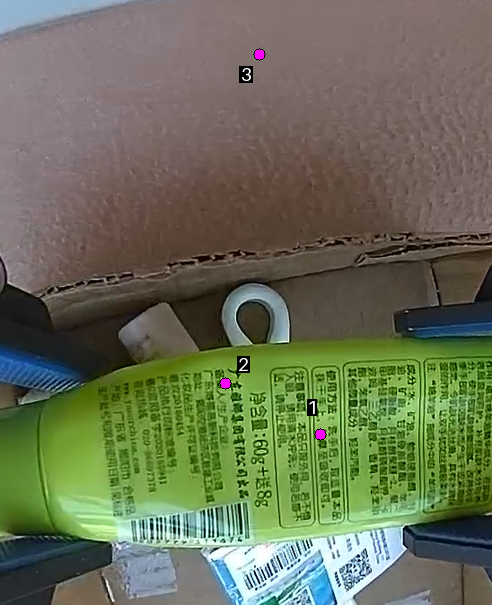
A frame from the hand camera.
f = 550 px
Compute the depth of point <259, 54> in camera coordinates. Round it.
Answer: Approximately 21 cm
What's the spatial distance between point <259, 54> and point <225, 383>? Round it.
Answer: Approximately 16 cm
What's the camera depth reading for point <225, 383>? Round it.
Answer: Approximately 10 cm
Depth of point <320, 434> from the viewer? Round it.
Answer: Approximately 10 cm
